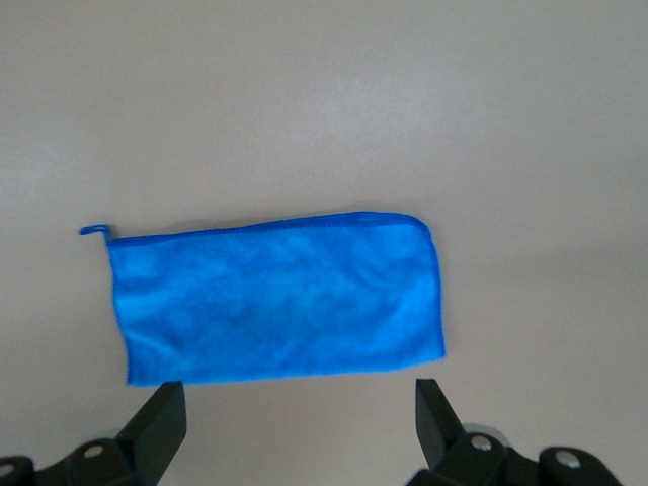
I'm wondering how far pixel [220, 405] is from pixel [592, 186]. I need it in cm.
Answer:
39.6 cm
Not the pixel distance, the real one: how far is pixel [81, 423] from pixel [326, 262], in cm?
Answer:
29.0 cm
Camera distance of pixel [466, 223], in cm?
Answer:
34.6 cm
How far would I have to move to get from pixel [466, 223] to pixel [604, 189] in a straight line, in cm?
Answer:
12.4 cm
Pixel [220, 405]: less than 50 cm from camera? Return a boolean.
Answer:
True
